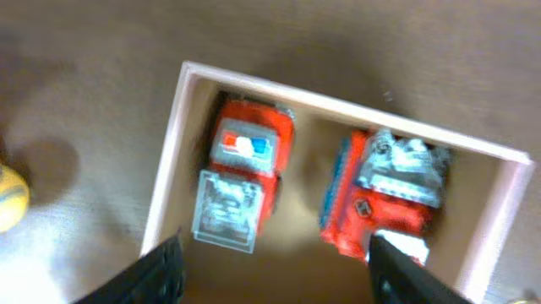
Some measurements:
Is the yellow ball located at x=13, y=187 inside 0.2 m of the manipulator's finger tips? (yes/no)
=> no
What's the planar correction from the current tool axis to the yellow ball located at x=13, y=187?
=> left: 0.219 m; down: 0.054 m
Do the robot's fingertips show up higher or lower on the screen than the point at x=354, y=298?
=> higher
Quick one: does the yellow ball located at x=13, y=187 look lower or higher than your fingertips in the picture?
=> higher
